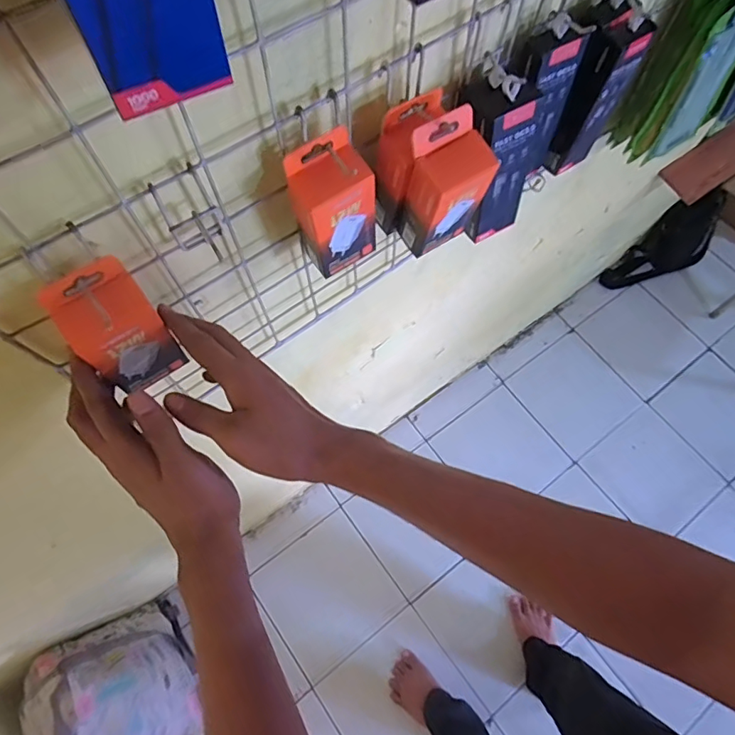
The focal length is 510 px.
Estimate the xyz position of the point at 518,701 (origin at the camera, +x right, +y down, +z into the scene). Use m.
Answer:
(0.347, 0.769, 1.171)

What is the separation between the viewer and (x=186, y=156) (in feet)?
1.092

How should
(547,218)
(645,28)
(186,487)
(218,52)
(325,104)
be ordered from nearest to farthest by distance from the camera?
(218,52)
(186,487)
(325,104)
(645,28)
(547,218)

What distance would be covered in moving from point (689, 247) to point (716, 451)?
0.693 m

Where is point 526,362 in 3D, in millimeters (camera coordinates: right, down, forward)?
(474, -16, 1520)

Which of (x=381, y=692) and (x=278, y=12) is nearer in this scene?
(x=278, y=12)

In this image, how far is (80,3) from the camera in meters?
0.173

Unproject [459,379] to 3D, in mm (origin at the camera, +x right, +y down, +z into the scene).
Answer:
(269, 36, 1487)

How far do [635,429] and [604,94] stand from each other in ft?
3.881

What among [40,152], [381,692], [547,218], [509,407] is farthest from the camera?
[509,407]

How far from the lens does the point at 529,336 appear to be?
1.554 metres

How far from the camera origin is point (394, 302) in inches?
30.44

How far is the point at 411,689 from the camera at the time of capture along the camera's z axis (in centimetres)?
116.5

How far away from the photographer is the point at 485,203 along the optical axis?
1.622 feet

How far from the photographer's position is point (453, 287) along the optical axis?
862 millimetres

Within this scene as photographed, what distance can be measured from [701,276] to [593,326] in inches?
17.25

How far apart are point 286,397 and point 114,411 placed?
0.372ft

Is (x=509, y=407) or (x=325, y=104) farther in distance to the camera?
(x=509, y=407)

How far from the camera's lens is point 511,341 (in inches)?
61.12

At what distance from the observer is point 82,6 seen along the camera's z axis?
0.572ft

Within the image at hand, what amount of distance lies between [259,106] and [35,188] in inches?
5.79

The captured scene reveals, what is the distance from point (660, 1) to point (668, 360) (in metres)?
1.241

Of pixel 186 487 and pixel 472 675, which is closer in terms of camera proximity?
pixel 186 487
